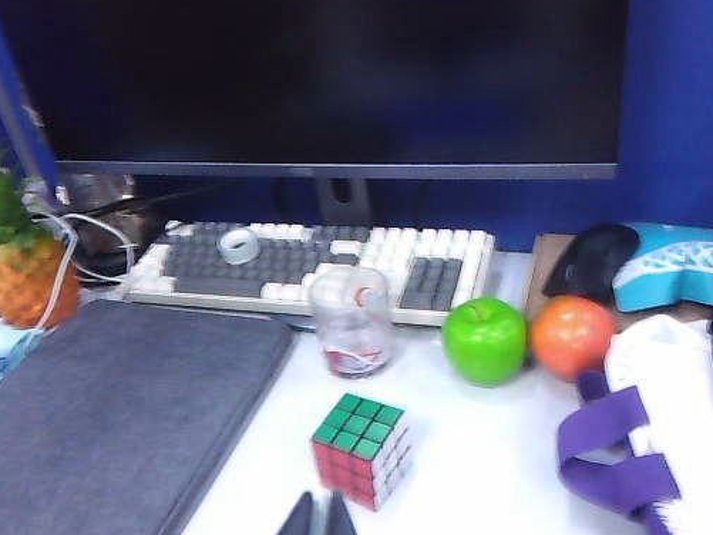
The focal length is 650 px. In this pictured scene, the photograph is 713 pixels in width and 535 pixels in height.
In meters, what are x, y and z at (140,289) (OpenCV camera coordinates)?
(-0.255, 0.026, 0.776)

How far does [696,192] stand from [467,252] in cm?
25.0

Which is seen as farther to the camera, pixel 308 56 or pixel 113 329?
pixel 113 329

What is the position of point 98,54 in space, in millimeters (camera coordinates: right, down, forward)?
(-257, -213, 654)

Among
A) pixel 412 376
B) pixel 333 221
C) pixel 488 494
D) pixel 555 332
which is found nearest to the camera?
pixel 488 494

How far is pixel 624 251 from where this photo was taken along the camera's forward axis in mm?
626

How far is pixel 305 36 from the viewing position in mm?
576

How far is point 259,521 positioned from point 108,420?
18.6 centimetres

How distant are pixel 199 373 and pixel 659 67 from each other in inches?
21.18

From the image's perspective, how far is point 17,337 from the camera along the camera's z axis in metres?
0.715

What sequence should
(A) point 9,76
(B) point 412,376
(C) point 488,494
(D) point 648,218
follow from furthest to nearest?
(A) point 9,76 → (D) point 648,218 → (B) point 412,376 → (C) point 488,494

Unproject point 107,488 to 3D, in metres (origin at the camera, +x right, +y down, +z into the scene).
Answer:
(-0.201, 0.179, 0.539)

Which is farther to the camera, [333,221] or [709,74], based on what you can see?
[333,221]

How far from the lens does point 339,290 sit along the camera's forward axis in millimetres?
648

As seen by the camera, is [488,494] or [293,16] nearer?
[488,494]

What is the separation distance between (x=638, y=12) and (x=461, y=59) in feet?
0.625

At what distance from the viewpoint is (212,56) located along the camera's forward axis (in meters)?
0.617

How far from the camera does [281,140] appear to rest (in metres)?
0.648

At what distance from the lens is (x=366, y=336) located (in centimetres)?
60.9

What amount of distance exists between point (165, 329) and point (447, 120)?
377 mm

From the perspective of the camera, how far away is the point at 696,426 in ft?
1.461

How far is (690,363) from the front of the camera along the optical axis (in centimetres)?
48.9

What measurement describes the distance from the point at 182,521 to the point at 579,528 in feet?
0.993
